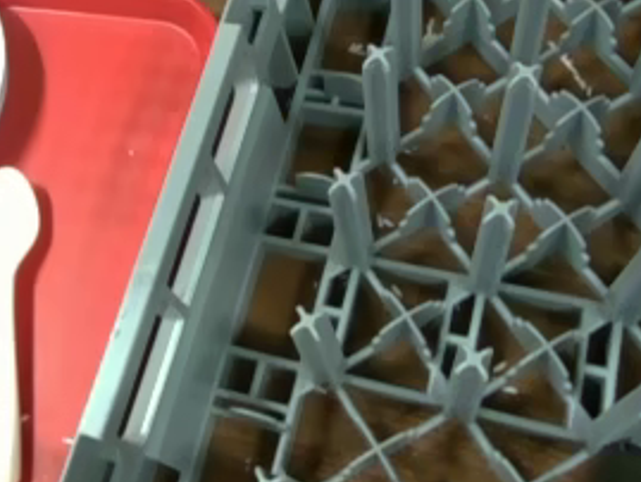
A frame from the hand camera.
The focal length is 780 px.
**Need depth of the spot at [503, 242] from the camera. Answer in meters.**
0.280m

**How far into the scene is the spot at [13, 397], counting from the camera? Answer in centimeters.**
33.6cm

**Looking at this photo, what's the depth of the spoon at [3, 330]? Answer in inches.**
13.7in

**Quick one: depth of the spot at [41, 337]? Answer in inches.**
14.0in

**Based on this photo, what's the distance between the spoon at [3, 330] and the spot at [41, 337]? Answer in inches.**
0.7in

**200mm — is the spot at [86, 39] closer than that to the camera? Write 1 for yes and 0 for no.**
0

